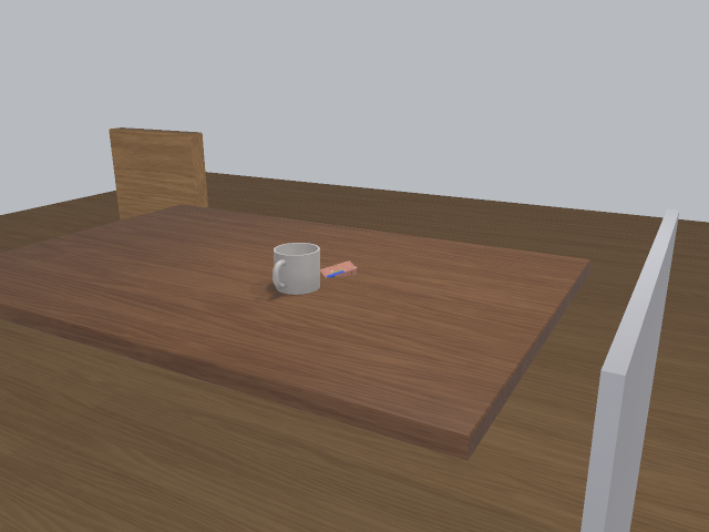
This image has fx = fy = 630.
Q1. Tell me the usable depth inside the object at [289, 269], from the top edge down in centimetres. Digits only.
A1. 6.2

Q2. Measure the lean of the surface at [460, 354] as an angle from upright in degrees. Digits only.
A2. 90

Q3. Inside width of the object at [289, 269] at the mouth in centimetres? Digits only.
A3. 7.2

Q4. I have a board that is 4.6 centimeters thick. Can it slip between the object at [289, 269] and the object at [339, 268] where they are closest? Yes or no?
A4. no

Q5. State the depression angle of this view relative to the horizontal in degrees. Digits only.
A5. 18

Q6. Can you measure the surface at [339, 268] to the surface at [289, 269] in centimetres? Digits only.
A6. 14.5

